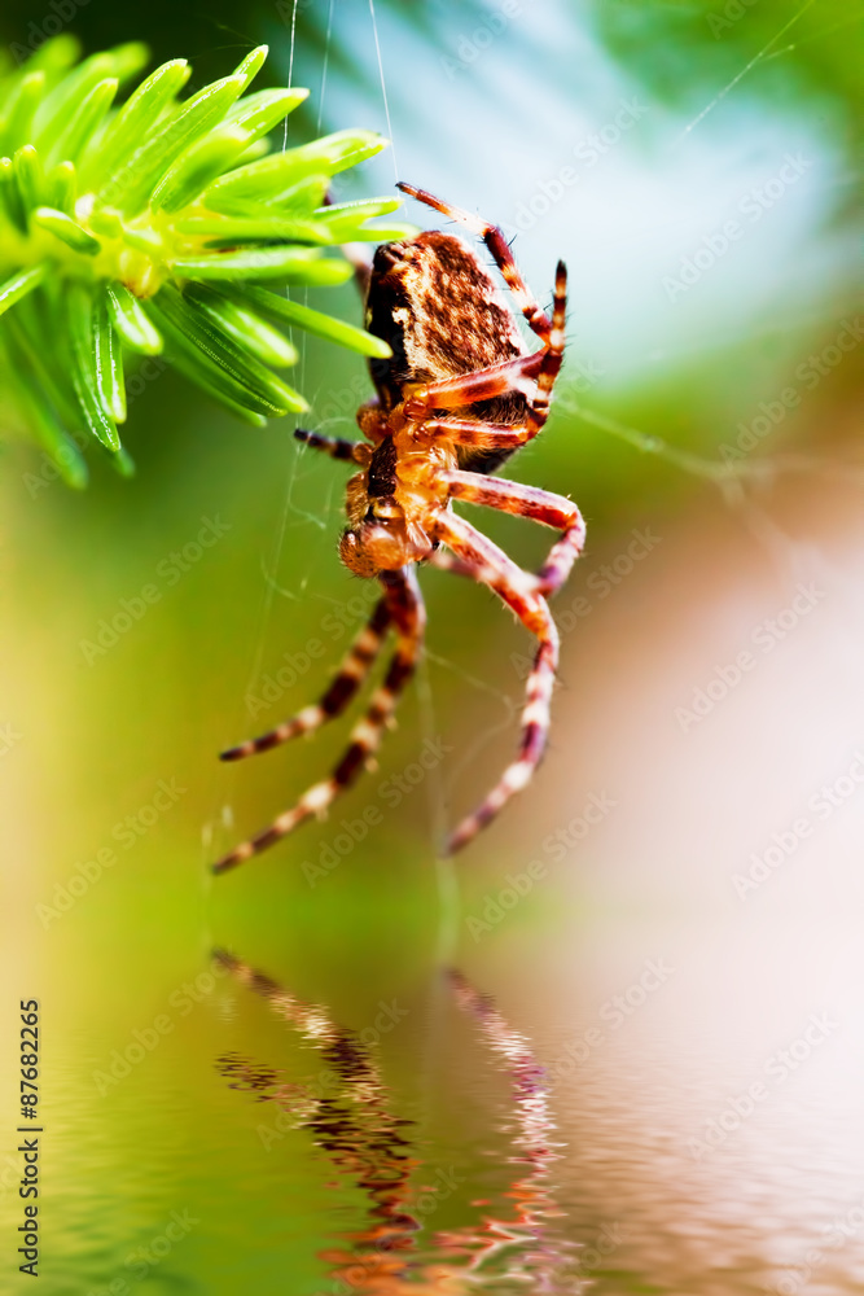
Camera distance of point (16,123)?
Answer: 1.8 inches.
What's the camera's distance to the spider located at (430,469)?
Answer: 2.2 inches.
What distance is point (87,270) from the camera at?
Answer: 1.9 inches.
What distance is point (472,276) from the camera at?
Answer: 2.3 inches.
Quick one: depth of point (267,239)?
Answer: 1.8 inches.
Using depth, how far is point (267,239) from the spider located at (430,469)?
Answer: 0.5 inches.
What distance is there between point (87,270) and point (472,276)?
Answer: 0.6 inches.
